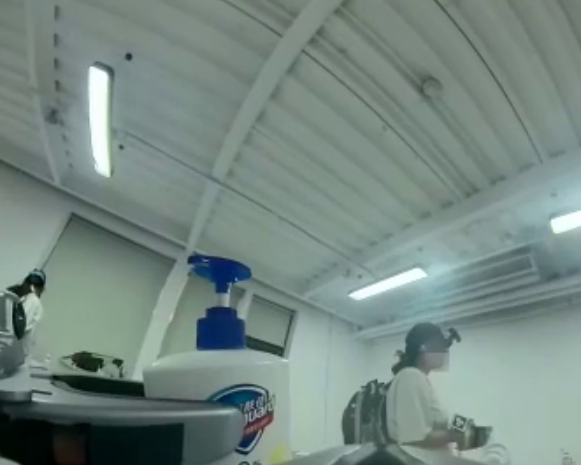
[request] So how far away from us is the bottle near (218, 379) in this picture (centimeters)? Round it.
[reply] 12 cm
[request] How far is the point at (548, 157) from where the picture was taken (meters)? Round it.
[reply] 1.31 m
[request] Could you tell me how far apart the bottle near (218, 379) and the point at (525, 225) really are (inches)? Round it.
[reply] 103 in
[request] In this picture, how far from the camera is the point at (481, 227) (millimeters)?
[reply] 1994 mm
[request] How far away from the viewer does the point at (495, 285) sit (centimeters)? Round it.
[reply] 212 cm
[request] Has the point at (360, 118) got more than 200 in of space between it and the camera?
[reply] no
